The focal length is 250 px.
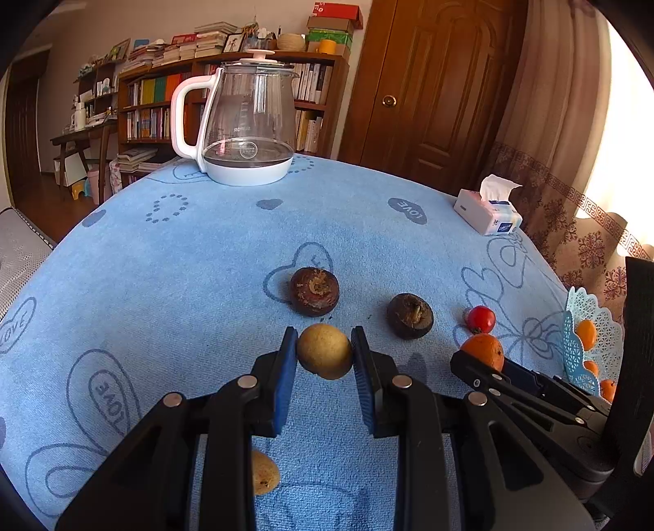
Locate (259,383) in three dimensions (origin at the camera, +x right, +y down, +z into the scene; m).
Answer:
(-0.022, 0.039, 0.078)

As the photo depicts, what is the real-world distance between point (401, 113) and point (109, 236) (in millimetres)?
1358

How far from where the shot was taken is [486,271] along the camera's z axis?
0.934 feet

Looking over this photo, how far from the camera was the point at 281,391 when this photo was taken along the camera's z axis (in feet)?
0.253

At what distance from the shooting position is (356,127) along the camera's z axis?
1200mm

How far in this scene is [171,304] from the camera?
169 mm

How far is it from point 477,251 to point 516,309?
0.362 ft

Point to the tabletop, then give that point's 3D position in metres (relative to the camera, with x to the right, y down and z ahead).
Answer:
[205, 266], at (-0.105, -0.003, 0.205)

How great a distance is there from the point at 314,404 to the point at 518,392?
0.119 meters

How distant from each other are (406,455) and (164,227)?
0.911 ft

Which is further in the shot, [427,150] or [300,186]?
[427,150]

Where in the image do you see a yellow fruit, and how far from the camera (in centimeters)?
[324,357], 10.6 centimeters

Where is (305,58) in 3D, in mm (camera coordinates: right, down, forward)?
(-86, -961, 839)

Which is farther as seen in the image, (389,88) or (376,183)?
(389,88)

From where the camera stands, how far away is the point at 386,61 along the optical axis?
0.938 meters

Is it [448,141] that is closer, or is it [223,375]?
[223,375]

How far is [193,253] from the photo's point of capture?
21.3 centimetres

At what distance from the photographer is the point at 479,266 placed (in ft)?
0.953

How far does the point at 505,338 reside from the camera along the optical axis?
8.03 inches
